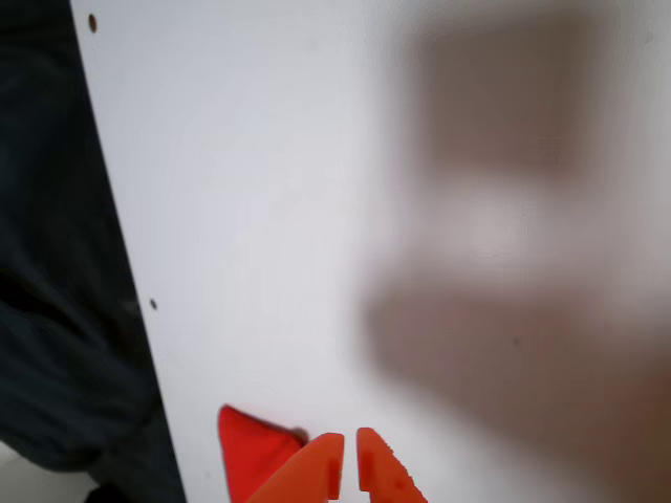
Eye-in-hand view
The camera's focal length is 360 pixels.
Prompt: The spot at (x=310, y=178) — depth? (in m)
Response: 0.139

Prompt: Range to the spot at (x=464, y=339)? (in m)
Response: 0.128

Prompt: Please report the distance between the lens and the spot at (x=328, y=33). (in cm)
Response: 11.6

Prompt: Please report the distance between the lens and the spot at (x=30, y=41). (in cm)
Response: 26.4

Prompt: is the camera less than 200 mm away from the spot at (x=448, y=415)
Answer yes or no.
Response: yes

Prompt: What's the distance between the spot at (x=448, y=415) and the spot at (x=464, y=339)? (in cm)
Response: 3.7

